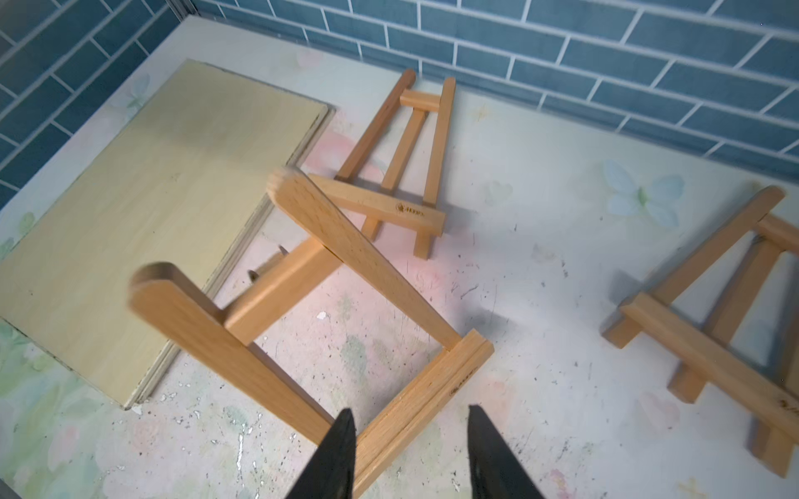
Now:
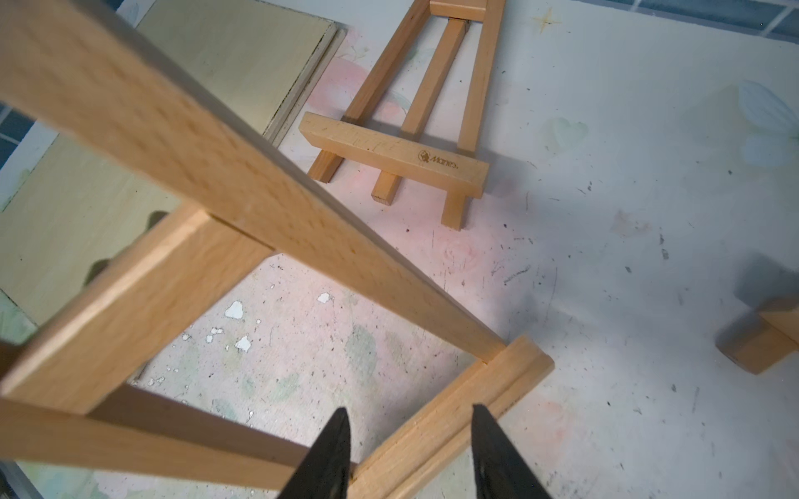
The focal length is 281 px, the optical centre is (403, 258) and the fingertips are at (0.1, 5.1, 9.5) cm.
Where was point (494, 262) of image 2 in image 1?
[452, 283]
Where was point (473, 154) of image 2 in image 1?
[434, 205]
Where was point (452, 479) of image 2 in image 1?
[428, 448]
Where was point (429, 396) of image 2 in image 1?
[408, 381]
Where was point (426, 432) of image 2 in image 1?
[408, 403]
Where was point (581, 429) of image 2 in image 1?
[518, 399]
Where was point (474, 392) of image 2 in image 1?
[441, 371]
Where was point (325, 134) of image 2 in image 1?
[325, 190]
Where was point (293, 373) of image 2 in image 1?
[297, 378]
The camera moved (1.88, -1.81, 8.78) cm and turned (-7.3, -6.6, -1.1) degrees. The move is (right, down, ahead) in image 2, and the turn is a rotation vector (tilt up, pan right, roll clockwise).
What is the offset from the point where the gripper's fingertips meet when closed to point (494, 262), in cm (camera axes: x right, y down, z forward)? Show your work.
In image 1: (452, 283)
Lens distortion: small, but non-square pixels can throw off triangulation
Depth by eye ≈ 26.7 cm
Right of the camera = (x − centre x) × depth ÷ focal length = (494 − 403) × 26.7 ÷ 281 = 8.6 cm
Down from the camera = (y − centre y) × depth ÷ focal length = (262 − 258) × 26.7 ÷ 281 = 0.4 cm
From the fingertips = (right, down, depth) − fingertips = (8.6, 0.4, 26.7) − (0.1, 5.1, 9.5) = (8.5, -4.7, 17.2) cm
If I closed now, would that point be between the fingertips? no
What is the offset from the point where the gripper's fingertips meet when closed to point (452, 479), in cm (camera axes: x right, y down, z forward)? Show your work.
In image 1: (428, 448)
Lens distortion: small
With the camera's turn undone = (428, 448) rotated by (7.3, 6.6, 1.1) degrees = (455, 403)
Shift in y = 403 − 479 = -76 px
Pixels from centre = 403 − 258 = 145 px
Depth = (focal length × move down − pixels from centre × move ahead) ÷ shift = (281 × (-1.81) − 145 × 8.78) ÷ (-76) = (-508.61 − 1273.1) ÷ (-76) = -1781.71 ÷ (-76) = 23.4 cm
Right of the camera ≈ 4.1 cm
Down from the camera ≈ 17.2 cm
From the fingertips = (right, down, depth) − fingertips = (4.1, 17.2, 23.4) − (0.1, 5.1, 9.5) = (4.0, 12.1, 13.9) cm
If I closed now, would that point be between the fingertips? no
